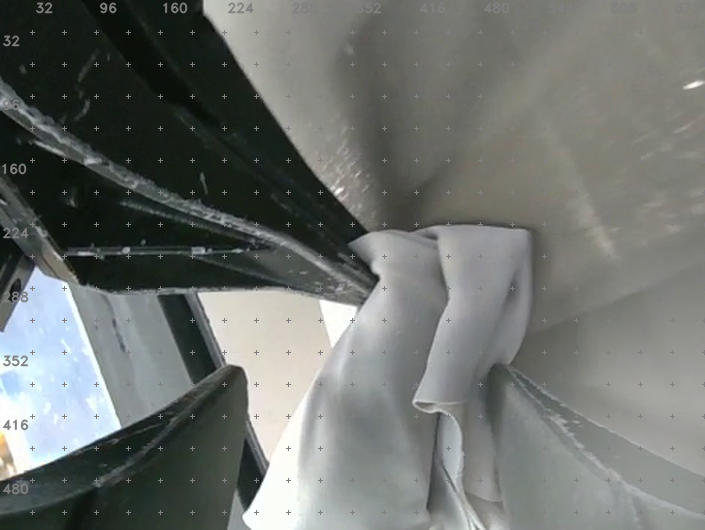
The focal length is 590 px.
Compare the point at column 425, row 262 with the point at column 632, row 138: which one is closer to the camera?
the point at column 632, row 138

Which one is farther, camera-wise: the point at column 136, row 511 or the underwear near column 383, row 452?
the underwear near column 383, row 452

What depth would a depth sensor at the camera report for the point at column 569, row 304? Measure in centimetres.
13.0 cm

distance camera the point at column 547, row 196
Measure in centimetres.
13.0 cm

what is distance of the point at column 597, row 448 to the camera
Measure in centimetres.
8.9 cm

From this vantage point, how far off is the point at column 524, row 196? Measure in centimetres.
13.4 cm

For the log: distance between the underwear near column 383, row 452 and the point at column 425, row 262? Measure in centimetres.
4.8 cm

